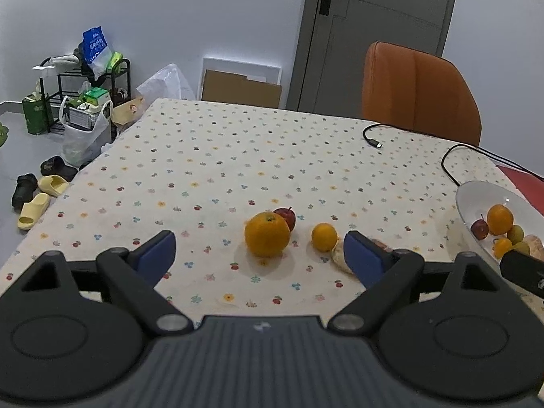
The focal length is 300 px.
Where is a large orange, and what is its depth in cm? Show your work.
Location: (266, 234)
Edge pixels: (258, 213), (275, 257)
Apparent size = √((275 - 258)² + (257 - 213)²) = 47 px
Physical size ≈ 4.0 cm
Distance from the camera = focal length × physical size / apparent size = 300 × 4.0 / 47 = 25.5 cm
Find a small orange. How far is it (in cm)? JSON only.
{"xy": [324, 237], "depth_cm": 26.2}
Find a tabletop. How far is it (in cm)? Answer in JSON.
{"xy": [224, 168], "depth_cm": 36.4}
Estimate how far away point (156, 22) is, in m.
1.556
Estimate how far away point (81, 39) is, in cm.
159.6
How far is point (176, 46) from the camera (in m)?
1.630
